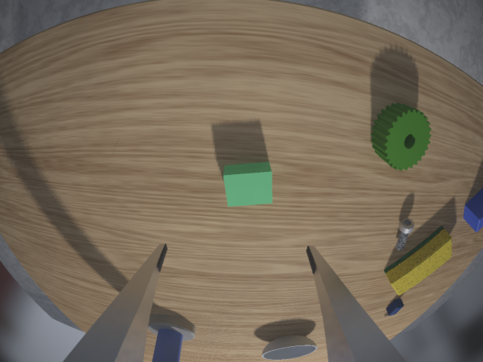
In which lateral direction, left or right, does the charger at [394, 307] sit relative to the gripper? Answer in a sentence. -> To reach the charger at [394, 307], the hand has to go right.
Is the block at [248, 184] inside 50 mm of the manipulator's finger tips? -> no
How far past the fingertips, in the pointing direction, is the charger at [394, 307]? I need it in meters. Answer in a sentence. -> Depth-wise, along the approach, the charger at [394, 307] lies in front of the fingers by 0.069 m.
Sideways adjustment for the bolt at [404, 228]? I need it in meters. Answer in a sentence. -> With respect to the gripper tips, the lateral displacement of the bolt at [404, 228] is 0.186 m to the right.
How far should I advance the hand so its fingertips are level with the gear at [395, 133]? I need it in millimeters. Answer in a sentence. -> Measured along the approach axis, the fingertips are short of the gear at [395, 133] by 56 mm.
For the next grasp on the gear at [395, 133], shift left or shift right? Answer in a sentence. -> The gear at [395, 133] lies to the gripper's right.
